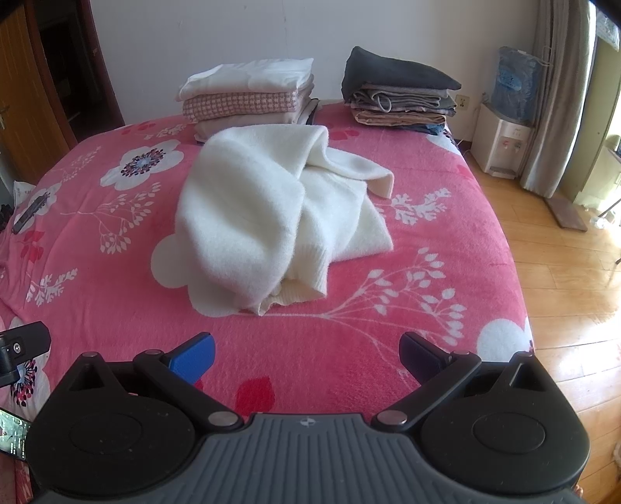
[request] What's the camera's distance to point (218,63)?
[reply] approximately 1.266 metres
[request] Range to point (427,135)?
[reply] approximately 0.607 metres
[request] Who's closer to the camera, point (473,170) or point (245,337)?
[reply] point (245,337)
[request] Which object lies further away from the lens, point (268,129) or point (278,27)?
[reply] point (278,27)
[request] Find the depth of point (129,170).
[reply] approximately 0.617 metres
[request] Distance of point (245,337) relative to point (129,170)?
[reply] approximately 0.585 metres
